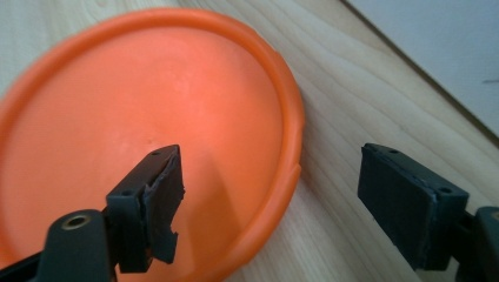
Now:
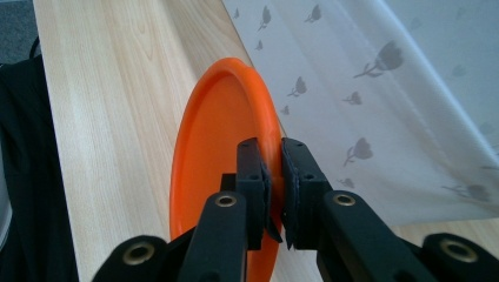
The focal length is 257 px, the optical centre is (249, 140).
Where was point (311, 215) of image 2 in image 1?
on the gripper
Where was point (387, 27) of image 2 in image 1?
out of view
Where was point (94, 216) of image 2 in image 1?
out of view
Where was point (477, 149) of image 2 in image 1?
out of view
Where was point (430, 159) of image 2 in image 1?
out of view
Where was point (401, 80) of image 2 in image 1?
out of view
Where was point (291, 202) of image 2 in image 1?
on the gripper
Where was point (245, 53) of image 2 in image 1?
out of view
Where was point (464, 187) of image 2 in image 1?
out of view
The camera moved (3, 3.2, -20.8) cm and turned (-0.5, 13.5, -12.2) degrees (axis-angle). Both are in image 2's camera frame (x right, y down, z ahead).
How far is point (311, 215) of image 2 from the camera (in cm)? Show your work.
Same point in image 1: it moves with the camera, so can't triangulate
Estimated depth ≈ 8.0 cm
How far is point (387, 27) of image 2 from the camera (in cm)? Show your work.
Same point in image 1: out of view, so can't triangulate
Estimated depth ≈ 16.7 cm
